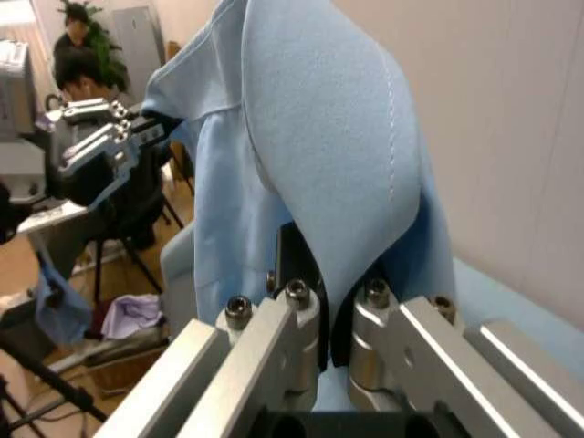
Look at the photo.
Operator: which is deeper pixel <478, 110> or pixel <575, 228>
A: pixel <478, 110>
B: pixel <575, 228>
Robot: A
Operator: Let me know whether pixel <570, 291> is farther from the camera than 100cm.
A: No
B: Yes
Robot: A
Operator: Are the camera and pixel <64, 291> separated by more than 60cm?
A: Yes
B: No
Robot: A
Operator: Can you estimate how far pixel <478, 110> is from pixel <114, 349>?
A: 43cm
B: 171cm
C: 86cm
D: 22cm
Robot: B
Operator: What's the 3D distance pixel <488, 223> to pixel <570, 291>?
A: 13cm
B: 18cm
Robot: B
Operator: What's the range from the camera to pixel <491, 161>?
A: 67cm
B: 43cm
Robot: A
Operator: what is distance of pixel <114, 349> to the camera
A: 150cm
B: 107cm
C: 296cm
D: 211cm
Robot: A
Operator: How far does pixel <488, 223> lie from the point of view of this shot?
A: 23cm
B: 40cm
C: 13cm
D: 71cm
Robot: D
